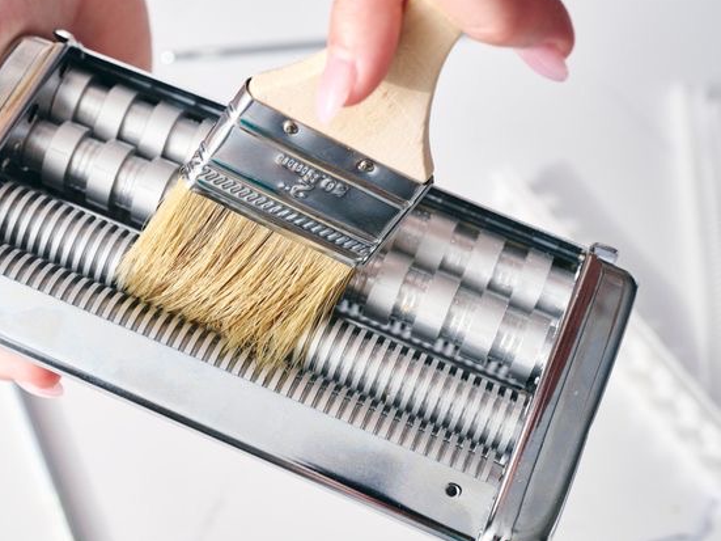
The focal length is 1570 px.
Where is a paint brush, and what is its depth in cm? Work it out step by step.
Position in the image: (293, 194)
Endpoints: (178, 312), (456, 26)
Span in the image = √((456 - 178)² + (312 - 26)²) = 399 px
True span ≈ 10.1 cm
Distance = focal length · true span / span in the image = 1570 · 10.1 / 399 = 39.7 cm
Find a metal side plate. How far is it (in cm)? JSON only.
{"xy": [203, 398], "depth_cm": 38.9}
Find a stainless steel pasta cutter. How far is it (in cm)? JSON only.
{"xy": [356, 391], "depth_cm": 40.1}
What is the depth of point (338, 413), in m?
0.39
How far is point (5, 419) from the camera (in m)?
0.52
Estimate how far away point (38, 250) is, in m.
0.41
